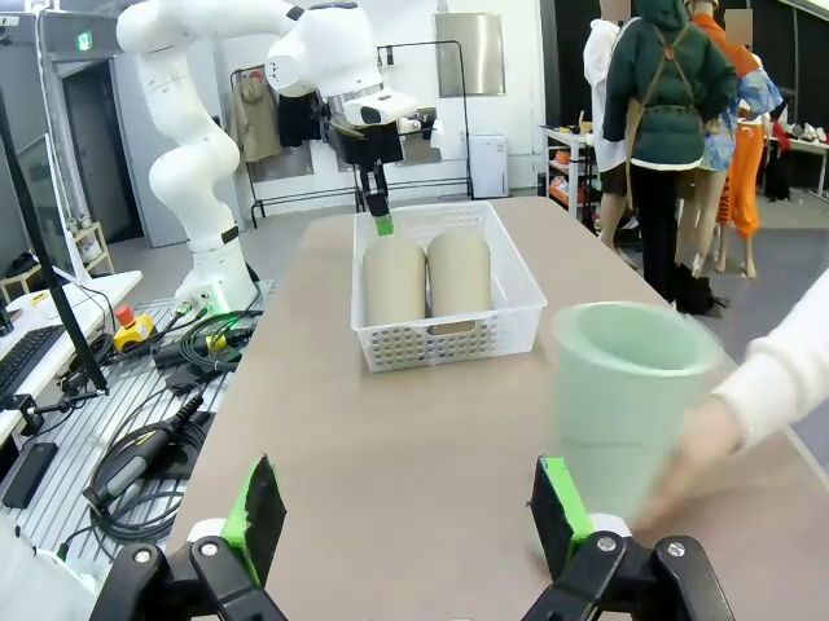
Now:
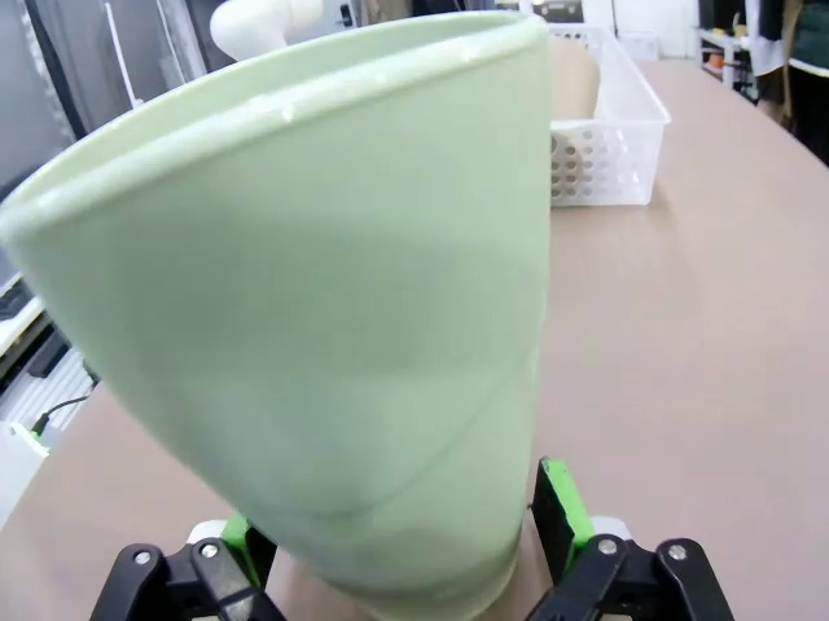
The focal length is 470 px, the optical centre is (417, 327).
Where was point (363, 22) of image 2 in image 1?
[233, 134]
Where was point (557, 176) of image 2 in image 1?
[474, 342]
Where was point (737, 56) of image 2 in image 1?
[582, 152]
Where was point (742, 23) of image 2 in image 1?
[587, 121]
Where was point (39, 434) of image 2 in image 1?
[64, 561]
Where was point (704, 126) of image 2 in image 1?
[561, 270]
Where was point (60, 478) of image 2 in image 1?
hidden
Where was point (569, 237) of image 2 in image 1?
[486, 381]
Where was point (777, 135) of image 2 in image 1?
[617, 268]
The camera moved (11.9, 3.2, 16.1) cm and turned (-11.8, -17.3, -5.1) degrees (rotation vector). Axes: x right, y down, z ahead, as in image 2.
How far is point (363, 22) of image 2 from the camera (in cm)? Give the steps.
Same point in image 1: (233, 134)
Lens distortion: too large to triangulate
Depth: about 310.9 cm
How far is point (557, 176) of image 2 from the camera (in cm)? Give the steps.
Same point in image 1: (474, 342)
Lens distortion: too large to triangulate
Depth: about 30.7 cm
